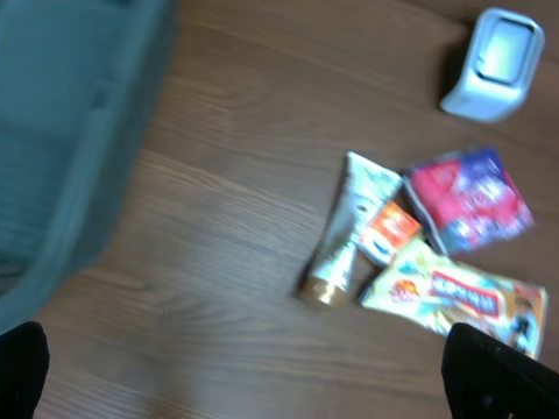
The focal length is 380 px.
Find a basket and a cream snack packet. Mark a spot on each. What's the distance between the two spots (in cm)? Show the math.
Basket: pixel (13, 83), depth ≈ 46.8 cm
Cream snack packet: pixel (430, 290), depth ≈ 47.1 cm
Offset across the image ≈ 58.2 cm
Depth offset = 47.1 - 46.8 = 0.3 cm
Straight-line distance = √(offset across the image² + depth offset²) = √(58.2² + 0.3²) = 58.2 cm
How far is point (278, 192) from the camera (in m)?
0.514
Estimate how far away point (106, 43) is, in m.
0.493
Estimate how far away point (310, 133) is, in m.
0.536
